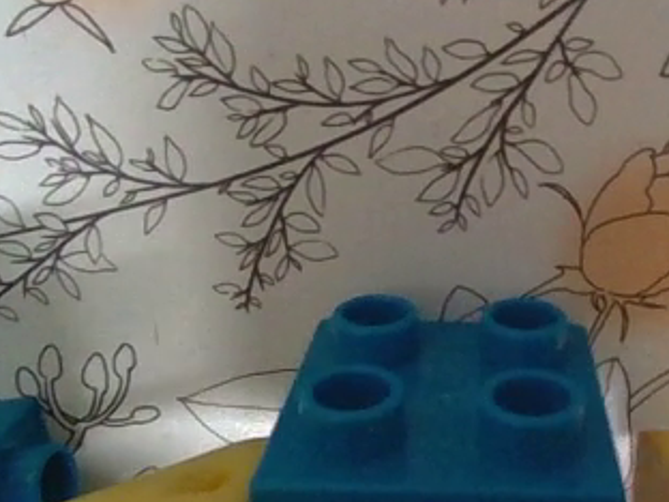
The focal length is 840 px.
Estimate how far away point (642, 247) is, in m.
0.096
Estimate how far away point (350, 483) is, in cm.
6.9
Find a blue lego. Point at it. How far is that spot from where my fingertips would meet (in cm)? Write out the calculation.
Where the fingertips would meet: pixel (467, 475), depth ≈ 9.3 cm
Blue lego: pixel (438, 498), depth ≈ 6.8 cm
Forward = object depth - fingertip depth = 6.8 - 9.3 = -2.5 cm
Right of the fingertips ≈ -0.3 cm
Down from the fingertips ≈ -0.8 cm
Distance = √(forward² + right² + down²) = √((-2.5)² + (-0.3)² + (-0.8)²) = 2.6 cm
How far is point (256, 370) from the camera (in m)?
0.101
